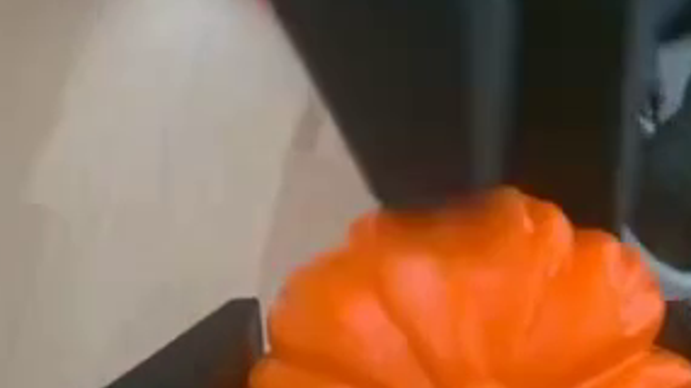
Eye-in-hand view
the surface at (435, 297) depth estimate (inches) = 3.3
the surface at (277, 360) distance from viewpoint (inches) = 3.4
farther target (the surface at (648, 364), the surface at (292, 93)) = surface at (292, 93)
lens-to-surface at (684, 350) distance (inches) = 3.4
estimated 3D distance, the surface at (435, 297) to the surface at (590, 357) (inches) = 0.7
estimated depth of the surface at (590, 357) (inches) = 3.3
